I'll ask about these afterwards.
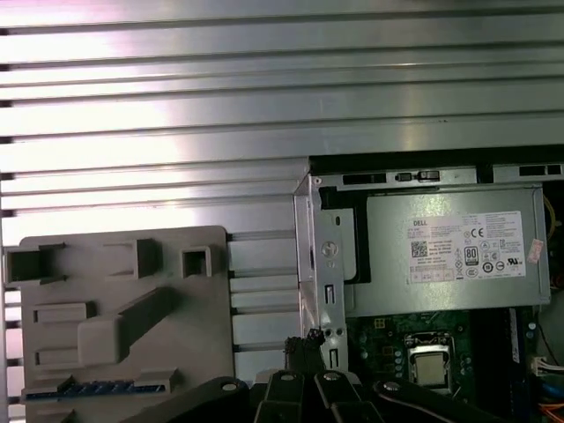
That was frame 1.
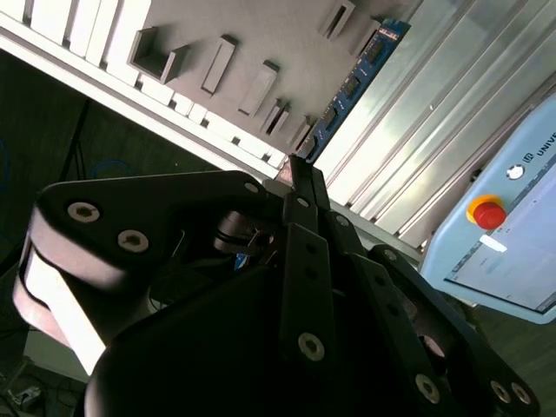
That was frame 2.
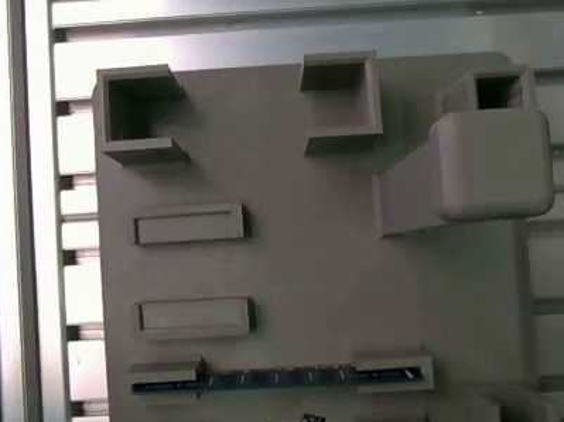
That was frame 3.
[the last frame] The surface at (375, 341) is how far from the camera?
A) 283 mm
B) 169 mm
A

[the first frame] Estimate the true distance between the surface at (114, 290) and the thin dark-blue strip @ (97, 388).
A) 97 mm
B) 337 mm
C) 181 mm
A

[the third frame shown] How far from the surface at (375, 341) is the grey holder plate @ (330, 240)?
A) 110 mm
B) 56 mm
B

